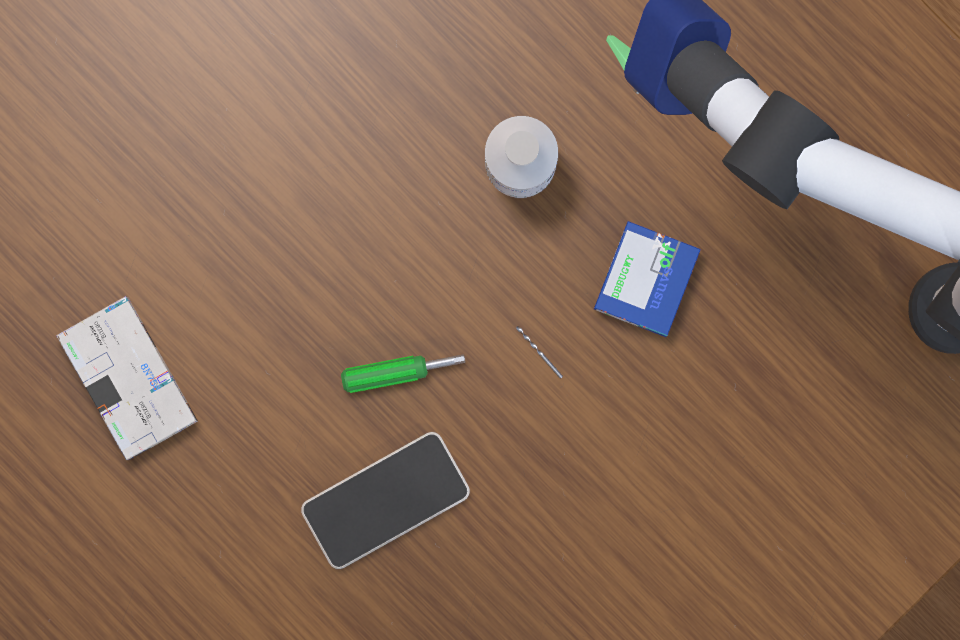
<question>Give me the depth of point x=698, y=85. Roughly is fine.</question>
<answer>9 ft</answer>
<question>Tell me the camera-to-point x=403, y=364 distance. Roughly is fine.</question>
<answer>10 ft</answer>
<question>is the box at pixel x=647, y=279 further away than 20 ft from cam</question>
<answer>no</answer>
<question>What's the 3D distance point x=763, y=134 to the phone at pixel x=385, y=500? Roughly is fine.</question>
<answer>2 ft</answer>
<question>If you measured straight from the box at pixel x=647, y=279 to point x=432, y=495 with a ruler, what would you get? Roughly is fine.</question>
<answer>1 ft</answer>
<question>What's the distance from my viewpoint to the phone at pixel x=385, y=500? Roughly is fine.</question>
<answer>10 ft</answer>
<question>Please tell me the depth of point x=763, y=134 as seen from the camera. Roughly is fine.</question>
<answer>9 ft</answer>
